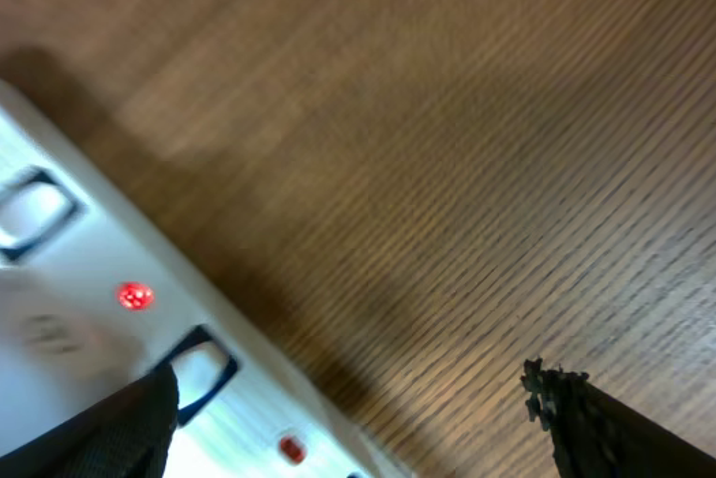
the small red light seen at (293, 451) left or right of hand	Left.
Image-frame vertical shift to point the gripper at the small red light seen at (293, 451)	Down.
TCP to the small red light seen at (293, 451) along tool axis	5 millimeters.
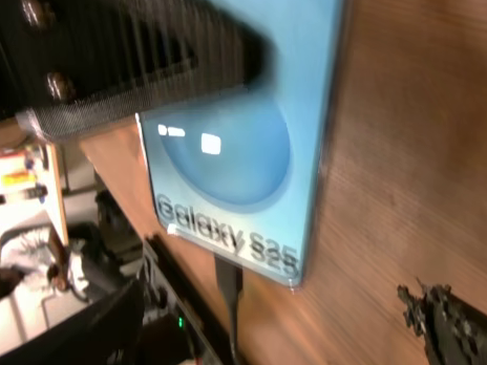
the phone left or right of hand	Left.
Image-frame vertical shift to point the gripper at the phone	Up.
TCP to the phone along tool axis	26 millimeters.
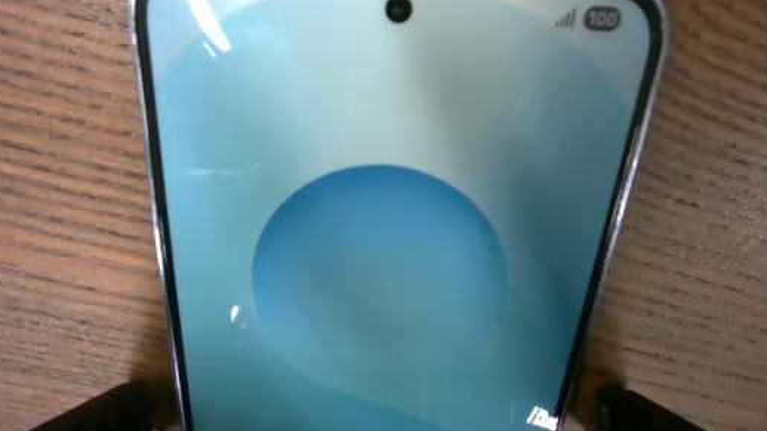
Image-frame vertical shift to point the gripper at the phone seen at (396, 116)	Up.
